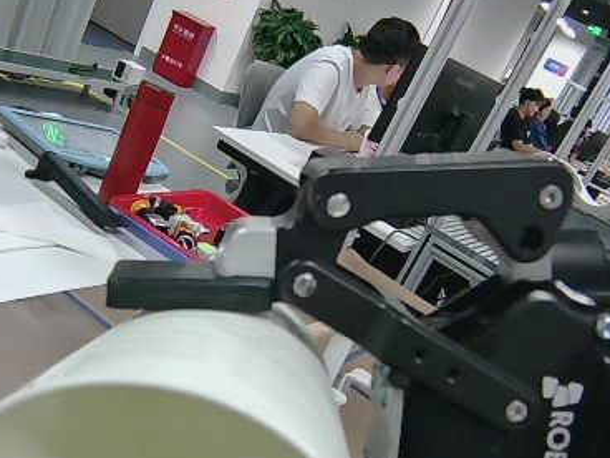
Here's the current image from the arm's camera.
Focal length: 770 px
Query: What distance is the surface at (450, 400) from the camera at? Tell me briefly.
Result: Its depth is about 17.7 centimeters.
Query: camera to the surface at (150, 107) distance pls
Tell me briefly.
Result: It's about 127.0 centimeters away.
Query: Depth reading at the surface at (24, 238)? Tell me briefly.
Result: Its depth is about 107.3 centimeters.
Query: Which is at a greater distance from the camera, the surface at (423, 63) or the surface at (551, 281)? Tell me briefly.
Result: The surface at (423, 63).
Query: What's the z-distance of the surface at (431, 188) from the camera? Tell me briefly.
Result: I'd say 17.4 centimeters.
